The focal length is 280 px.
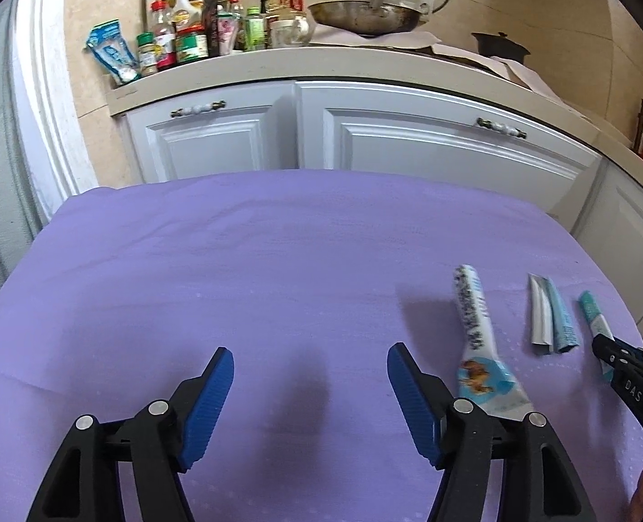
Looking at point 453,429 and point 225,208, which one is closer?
point 453,429

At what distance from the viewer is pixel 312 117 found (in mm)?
446

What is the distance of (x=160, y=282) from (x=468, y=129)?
553 millimetres

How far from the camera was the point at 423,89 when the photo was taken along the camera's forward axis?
424mm

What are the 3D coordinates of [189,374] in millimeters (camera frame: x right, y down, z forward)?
(-79, 67, 142)

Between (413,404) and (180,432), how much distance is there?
0.075 metres

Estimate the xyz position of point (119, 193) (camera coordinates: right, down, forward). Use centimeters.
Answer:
(-28.0, -10.1, 30.7)

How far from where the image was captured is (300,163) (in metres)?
0.513

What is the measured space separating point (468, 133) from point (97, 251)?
0.617m

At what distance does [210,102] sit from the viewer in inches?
17.73

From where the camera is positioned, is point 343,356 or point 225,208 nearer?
point 343,356

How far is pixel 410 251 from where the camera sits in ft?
0.747

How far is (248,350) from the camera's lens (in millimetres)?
157

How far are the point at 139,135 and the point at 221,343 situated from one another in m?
0.582

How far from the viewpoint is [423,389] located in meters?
0.081

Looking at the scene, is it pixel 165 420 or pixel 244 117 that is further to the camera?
pixel 244 117

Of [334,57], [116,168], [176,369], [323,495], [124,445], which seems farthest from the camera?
[116,168]

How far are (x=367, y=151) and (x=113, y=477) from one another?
53.9cm

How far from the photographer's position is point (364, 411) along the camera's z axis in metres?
0.130

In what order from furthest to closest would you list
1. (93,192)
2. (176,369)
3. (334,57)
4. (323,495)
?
(334,57), (93,192), (176,369), (323,495)

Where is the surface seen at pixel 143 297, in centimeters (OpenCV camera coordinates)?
(-13.9, 2.6, 18.5)

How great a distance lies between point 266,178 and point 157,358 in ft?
0.783

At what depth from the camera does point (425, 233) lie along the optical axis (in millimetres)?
247
